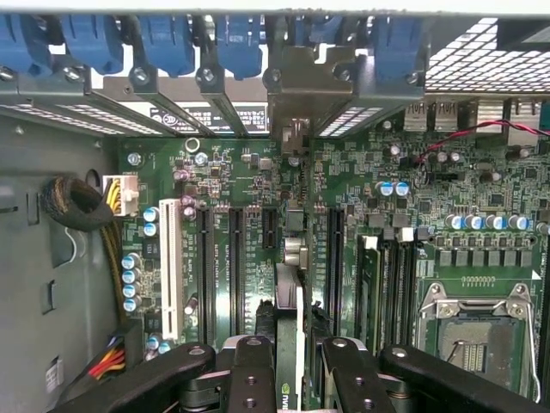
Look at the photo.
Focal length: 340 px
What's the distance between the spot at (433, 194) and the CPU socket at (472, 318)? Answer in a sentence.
The vector from the spot at (433, 194) to the CPU socket at (472, 318) has a length of 86 mm.

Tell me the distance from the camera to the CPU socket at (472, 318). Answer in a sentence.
The CPU socket at (472, 318) has a depth from the camera of 218 mm.

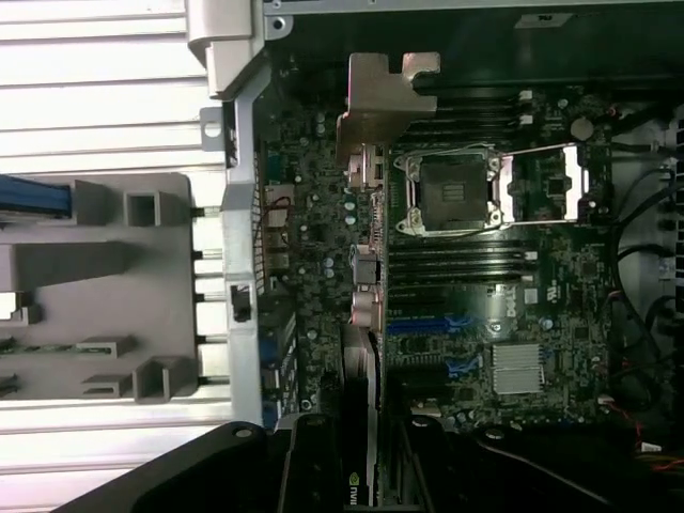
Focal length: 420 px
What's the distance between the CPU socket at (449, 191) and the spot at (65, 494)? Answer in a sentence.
The vector from the CPU socket at (449, 191) to the spot at (65, 494) has a length of 460 mm.

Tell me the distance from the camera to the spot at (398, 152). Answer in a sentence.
The spot at (398, 152) has a depth from the camera of 367 mm.

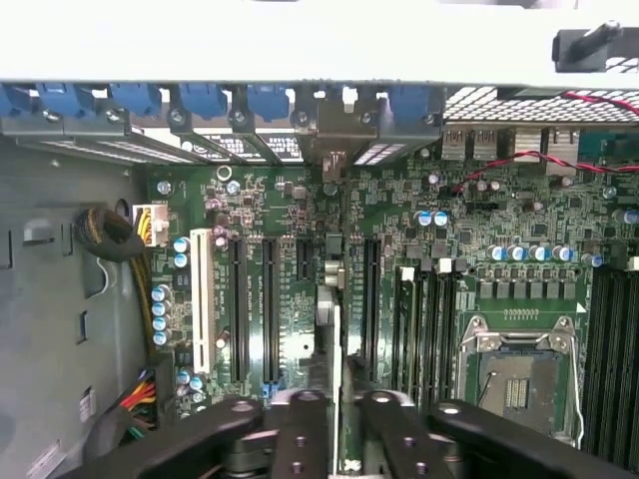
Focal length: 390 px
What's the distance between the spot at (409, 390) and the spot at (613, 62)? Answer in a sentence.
The vector from the spot at (409, 390) to the spot at (613, 62) has a length of 209 mm.

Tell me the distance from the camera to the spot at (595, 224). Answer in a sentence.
The spot at (595, 224) has a depth from the camera of 240 mm.

